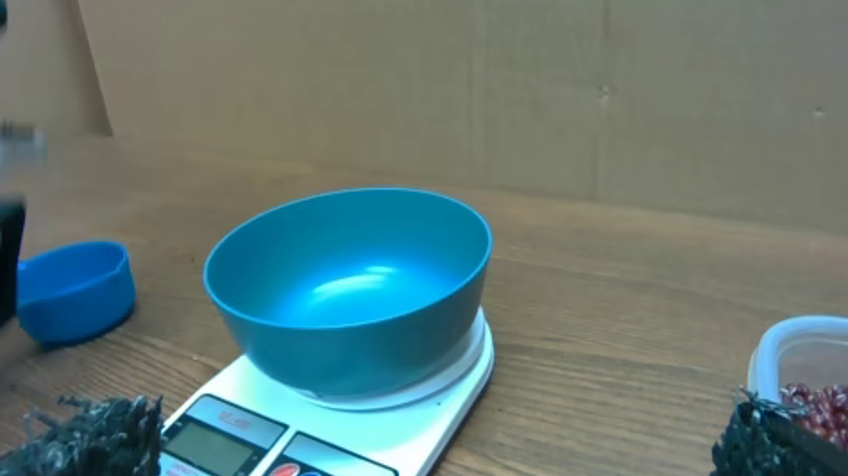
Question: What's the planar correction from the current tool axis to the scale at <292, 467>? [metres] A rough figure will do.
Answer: Left by 0.08 m; down by 0.17 m

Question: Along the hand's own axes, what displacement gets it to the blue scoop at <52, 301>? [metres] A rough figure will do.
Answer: Left by 0.28 m; down by 0.16 m; forward by 0.28 m

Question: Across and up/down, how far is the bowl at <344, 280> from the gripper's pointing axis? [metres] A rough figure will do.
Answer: Left by 0.07 m; down by 0.14 m

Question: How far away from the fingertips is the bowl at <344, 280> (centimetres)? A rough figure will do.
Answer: About 33 cm

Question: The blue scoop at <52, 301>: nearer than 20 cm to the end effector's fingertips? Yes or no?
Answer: No

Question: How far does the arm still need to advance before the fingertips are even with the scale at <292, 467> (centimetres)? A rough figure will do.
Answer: About 15 cm

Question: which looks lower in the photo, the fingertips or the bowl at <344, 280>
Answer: The fingertips

